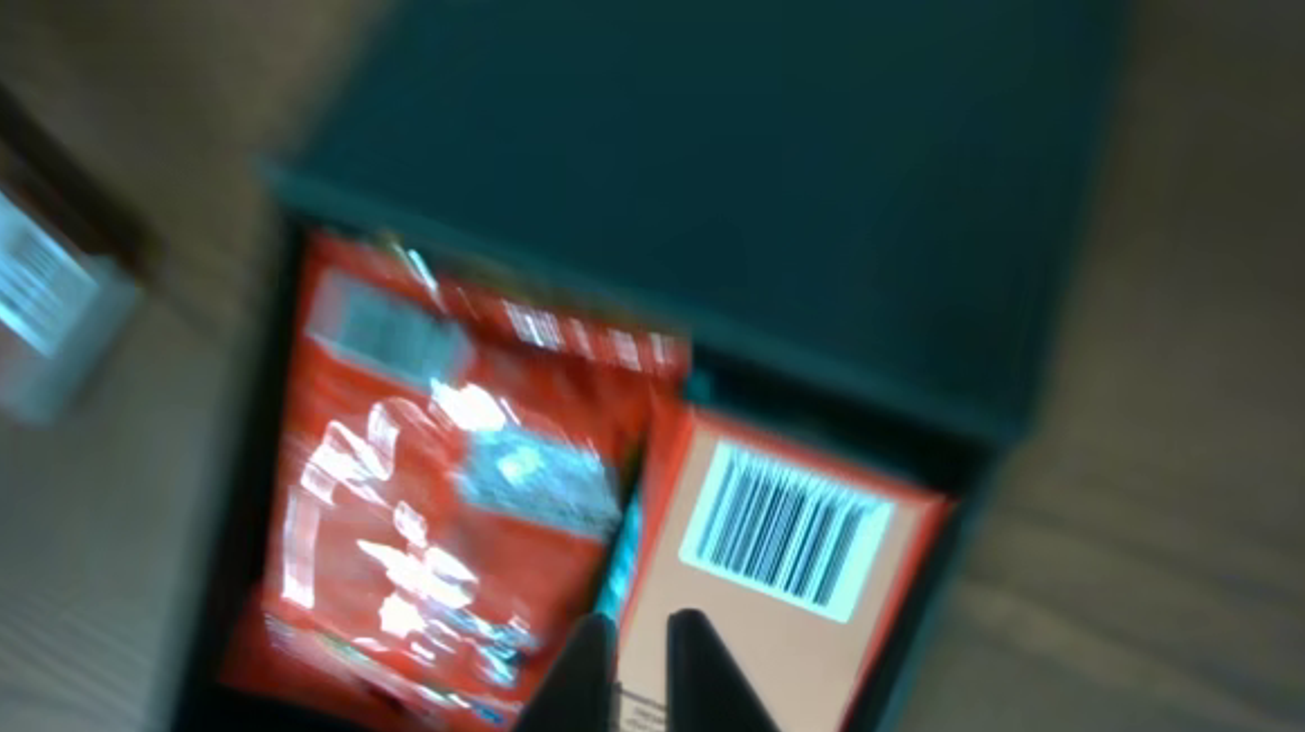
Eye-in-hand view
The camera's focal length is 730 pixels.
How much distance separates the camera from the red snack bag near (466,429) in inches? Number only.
7.9
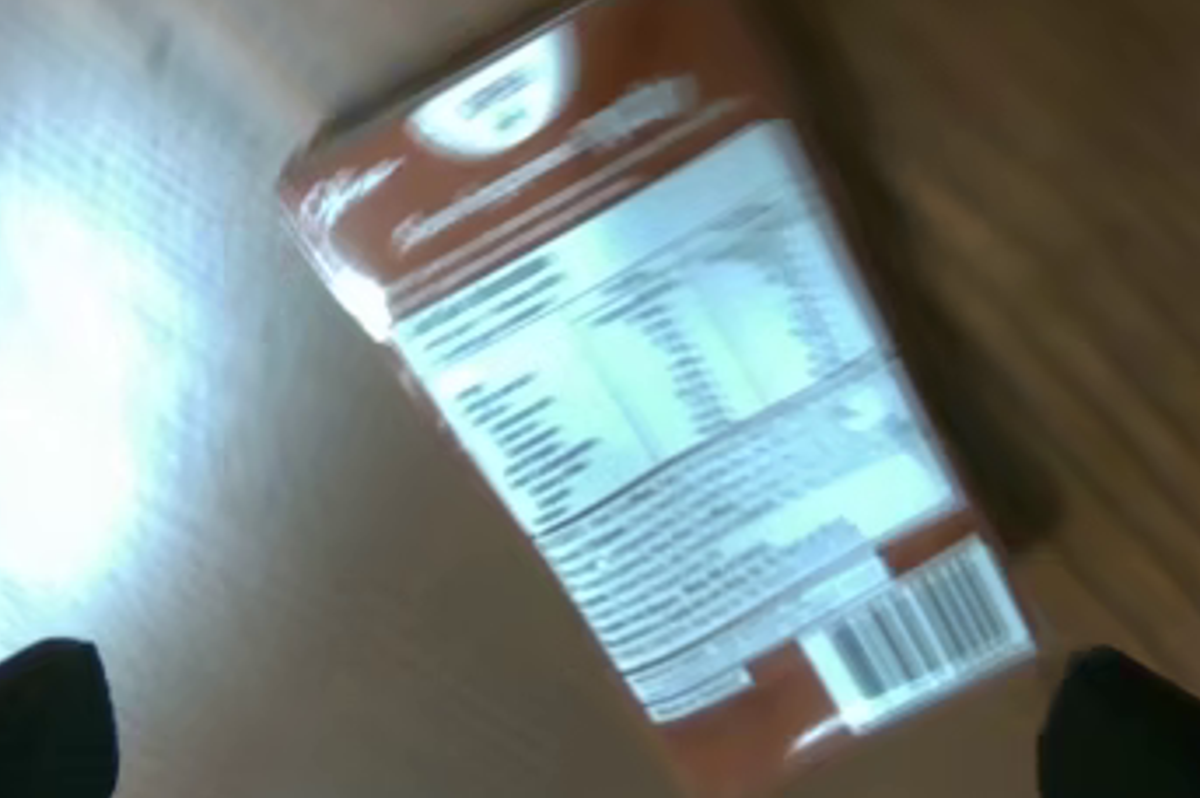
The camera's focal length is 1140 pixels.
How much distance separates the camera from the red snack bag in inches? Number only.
7.0
